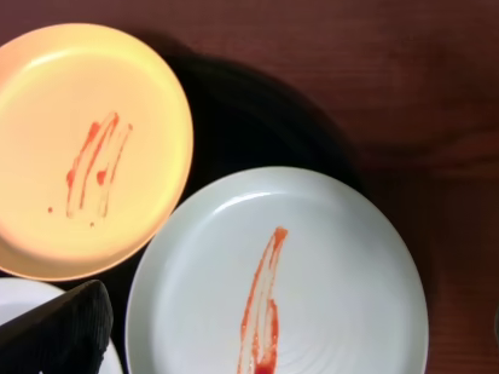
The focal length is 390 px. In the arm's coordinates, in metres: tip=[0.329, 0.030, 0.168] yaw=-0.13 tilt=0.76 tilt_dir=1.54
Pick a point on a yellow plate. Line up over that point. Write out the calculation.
Yellow plate: at (64, 153)
Going straight down, the gripper lands at: (322, 311)
Gap right in the picture ≈ -0.192 m
Gap up in the picture ≈ 0.110 m
Picture right, in the arm's axes = (cos(yaw), sin(yaw)) = (cos(-0.13), sin(-0.13)) = (0.992, -0.130)
Picture up, in the arm's axes = (-sin(yaw), cos(yaw)) = (0.130, 0.992)
Move = gap right * picture right + gap up * picture up = -0.192 * (0.992, -0.130) + 0.110 * (0.130, 0.992) = (-0.176, 0.134) m
Target = tip + move = (0.329, 0.030) + (-0.176, 0.134) = (0.153, 0.164) m
Length of the move = sqrt((-0.176)^2 + 0.134^2) = 0.221 m
Lined up before moving (within 0.02 m)? 0.221 >= 0.02, so no
